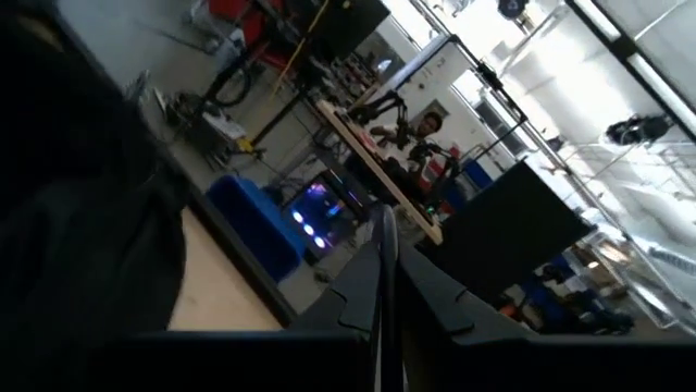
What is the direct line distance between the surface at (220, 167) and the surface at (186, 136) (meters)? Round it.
0.3 m
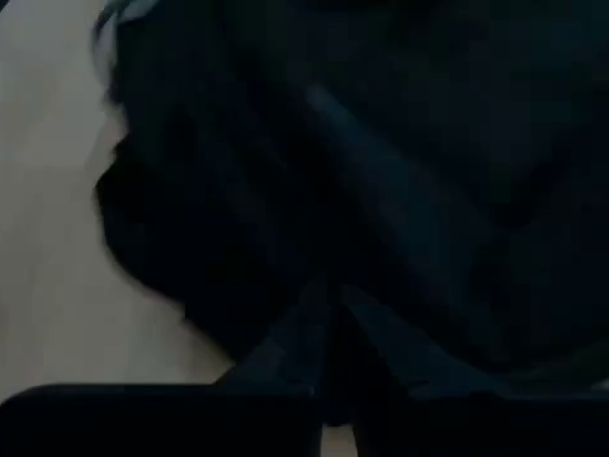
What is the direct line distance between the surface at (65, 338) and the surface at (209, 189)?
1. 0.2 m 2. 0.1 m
2
